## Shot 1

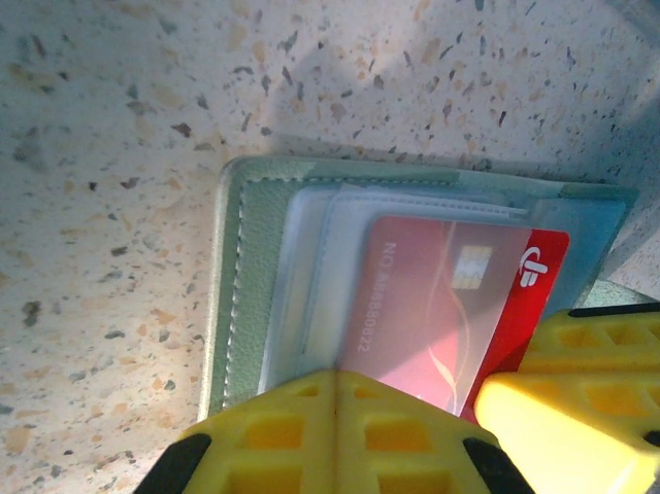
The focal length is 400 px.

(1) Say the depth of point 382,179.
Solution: 82 millimeters
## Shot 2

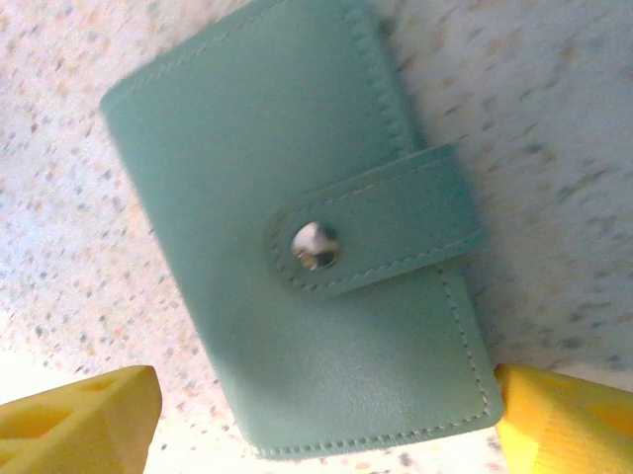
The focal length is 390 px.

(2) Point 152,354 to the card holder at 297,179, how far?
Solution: 98 millimeters
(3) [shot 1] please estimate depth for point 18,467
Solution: 69 millimeters
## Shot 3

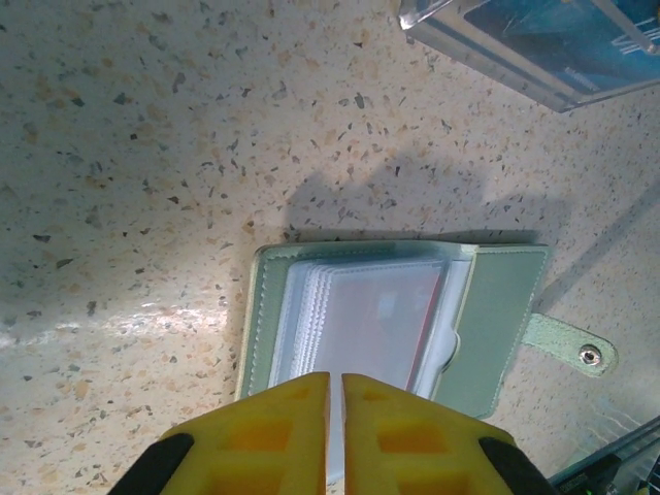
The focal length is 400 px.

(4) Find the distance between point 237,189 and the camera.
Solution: 115 millimeters
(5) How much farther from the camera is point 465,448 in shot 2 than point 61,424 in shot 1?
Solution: 37 millimeters
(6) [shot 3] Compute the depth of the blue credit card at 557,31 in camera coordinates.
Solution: 135 millimeters
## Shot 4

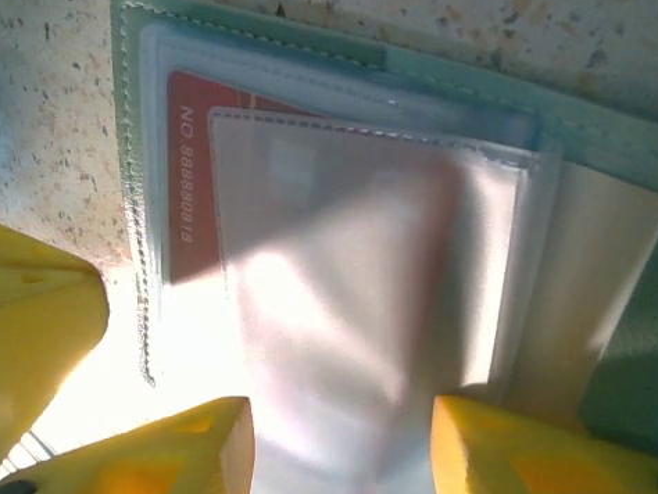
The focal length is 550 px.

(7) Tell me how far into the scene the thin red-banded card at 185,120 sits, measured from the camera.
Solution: 97 millimeters
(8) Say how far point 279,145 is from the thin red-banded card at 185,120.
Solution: 21 millimeters
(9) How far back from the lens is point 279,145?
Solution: 88 millimeters
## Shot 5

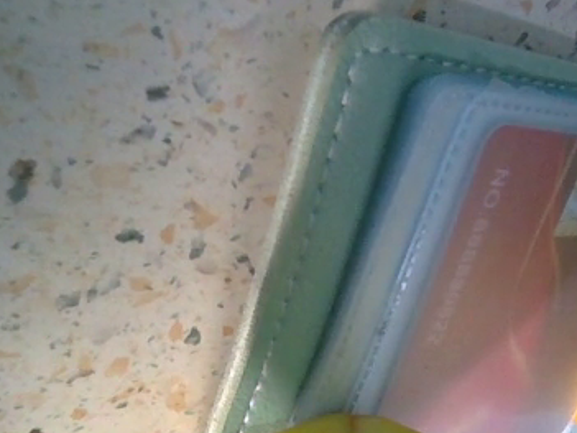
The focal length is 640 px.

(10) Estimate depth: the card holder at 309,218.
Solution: 76 millimeters
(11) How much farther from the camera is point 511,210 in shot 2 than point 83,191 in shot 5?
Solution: 23 millimeters
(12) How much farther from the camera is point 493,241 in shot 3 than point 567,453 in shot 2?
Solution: 123 millimeters
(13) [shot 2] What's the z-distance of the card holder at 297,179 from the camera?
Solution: 84 millimeters
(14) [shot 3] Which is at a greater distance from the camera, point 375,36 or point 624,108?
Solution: point 624,108
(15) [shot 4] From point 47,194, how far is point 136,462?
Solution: 117 millimeters
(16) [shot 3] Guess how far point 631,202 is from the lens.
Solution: 252 millimeters
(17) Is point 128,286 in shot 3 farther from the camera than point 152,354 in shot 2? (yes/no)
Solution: no
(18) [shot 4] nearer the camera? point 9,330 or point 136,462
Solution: point 136,462
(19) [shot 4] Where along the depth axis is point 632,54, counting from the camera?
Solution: 64 millimeters
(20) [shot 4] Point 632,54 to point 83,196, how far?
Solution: 136 millimeters
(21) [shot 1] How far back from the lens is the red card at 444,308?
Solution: 99 millimeters
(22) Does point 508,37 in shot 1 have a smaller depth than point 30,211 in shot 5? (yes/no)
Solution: no
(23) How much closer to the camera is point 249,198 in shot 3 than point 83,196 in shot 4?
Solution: 33 millimeters
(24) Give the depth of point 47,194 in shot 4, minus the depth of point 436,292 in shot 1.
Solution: 67 millimeters
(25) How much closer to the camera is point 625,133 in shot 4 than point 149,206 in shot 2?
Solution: 32 millimeters
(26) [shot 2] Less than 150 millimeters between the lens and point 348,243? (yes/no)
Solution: yes
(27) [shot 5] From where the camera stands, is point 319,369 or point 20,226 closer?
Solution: point 20,226
